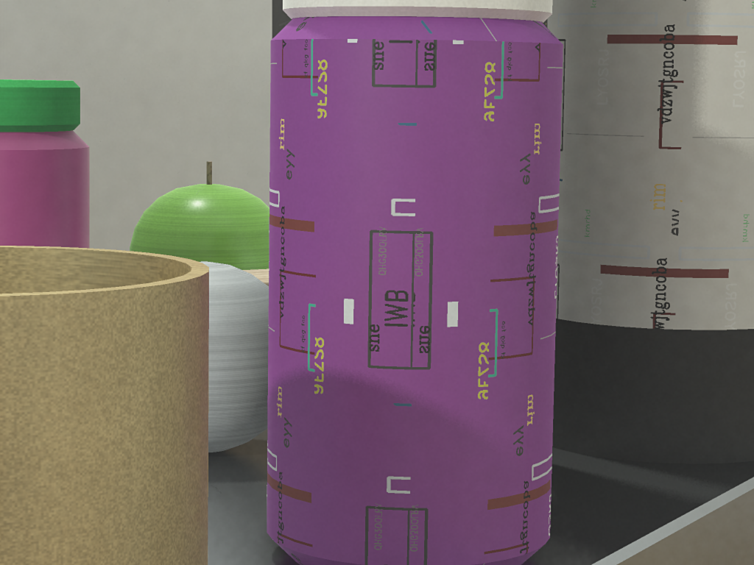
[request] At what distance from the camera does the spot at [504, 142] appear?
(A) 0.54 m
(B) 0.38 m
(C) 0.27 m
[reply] B
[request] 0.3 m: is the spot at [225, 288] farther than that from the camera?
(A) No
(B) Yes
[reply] B
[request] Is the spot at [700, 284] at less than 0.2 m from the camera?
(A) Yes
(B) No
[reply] B
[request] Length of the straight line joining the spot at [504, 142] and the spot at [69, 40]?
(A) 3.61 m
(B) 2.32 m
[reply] A
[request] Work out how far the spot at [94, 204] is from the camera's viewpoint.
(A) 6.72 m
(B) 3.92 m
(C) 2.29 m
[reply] B
